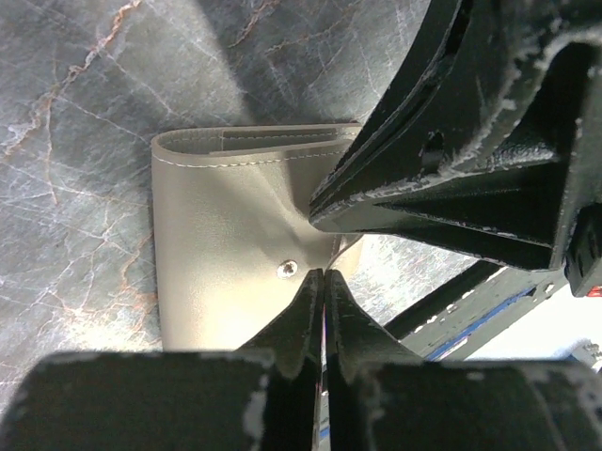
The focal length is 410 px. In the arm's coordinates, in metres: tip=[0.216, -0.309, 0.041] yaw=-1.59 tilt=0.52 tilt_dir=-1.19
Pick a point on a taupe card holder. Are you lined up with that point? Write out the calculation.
Taupe card holder: at (236, 174)
Going straight down, the gripper lands at: (304, 249)
Offset right in the image ≈ -0.023 m
Offset up in the image ≈ 0.043 m
Image right, in the arm's axes = (cos(yaw), sin(yaw)) = (cos(-1.59), sin(-1.59)) = (-0.019, -1.000)
Image up, in the arm's axes = (-sin(yaw), cos(yaw)) = (1.000, -0.019)
Move = offset right × image right + offset up × image up = -0.023 × (-0.019, -1.000) + 0.043 × (1.000, -0.019) = (0.043, 0.022) m
Goal = tip + move = (0.216, -0.309) + (0.043, 0.022) = (0.259, -0.287) m
Length of the move = √(0.043² + 0.022²) = 0.048 m
Lined up (within 0.02 m)? 0.048 ≥ 0.02, so no
